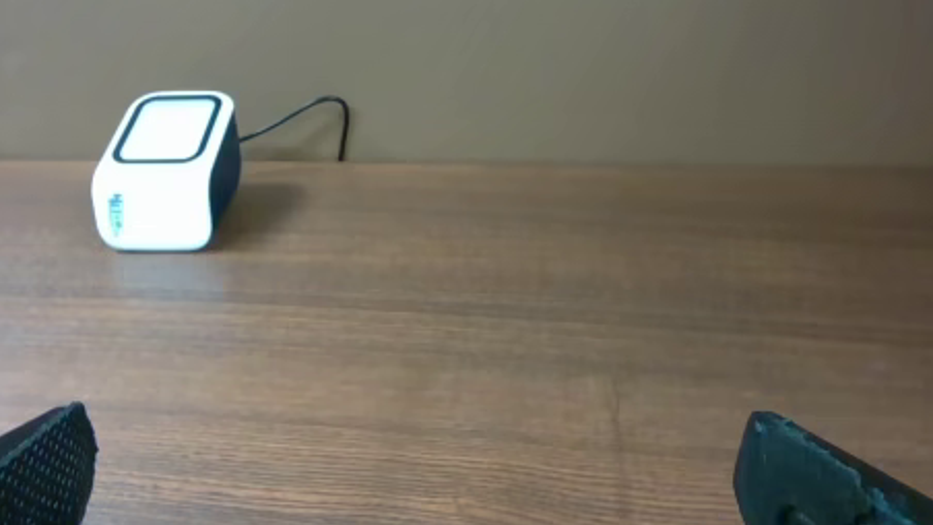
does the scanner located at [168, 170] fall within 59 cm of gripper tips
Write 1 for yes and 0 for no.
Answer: 1
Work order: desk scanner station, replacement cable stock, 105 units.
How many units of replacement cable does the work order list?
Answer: The work order lists 105 units of replacement cable.
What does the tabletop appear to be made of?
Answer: Brown wood or wood laminate
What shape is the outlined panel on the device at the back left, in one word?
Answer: Square
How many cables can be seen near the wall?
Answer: One
